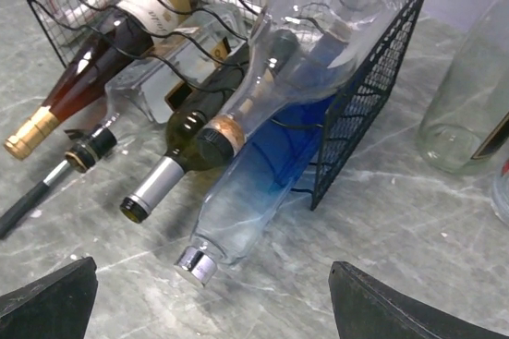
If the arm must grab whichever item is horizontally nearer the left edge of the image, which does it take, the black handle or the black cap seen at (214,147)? the black handle
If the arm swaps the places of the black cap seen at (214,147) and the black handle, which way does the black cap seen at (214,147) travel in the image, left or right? left
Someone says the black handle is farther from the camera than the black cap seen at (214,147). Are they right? yes
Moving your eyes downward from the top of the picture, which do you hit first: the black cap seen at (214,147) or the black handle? the black cap
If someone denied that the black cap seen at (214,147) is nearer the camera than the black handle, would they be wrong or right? wrong
